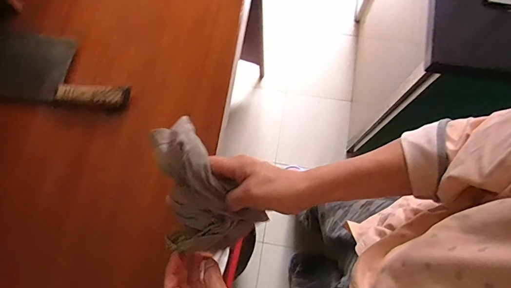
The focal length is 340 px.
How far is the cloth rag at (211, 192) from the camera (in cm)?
37.0
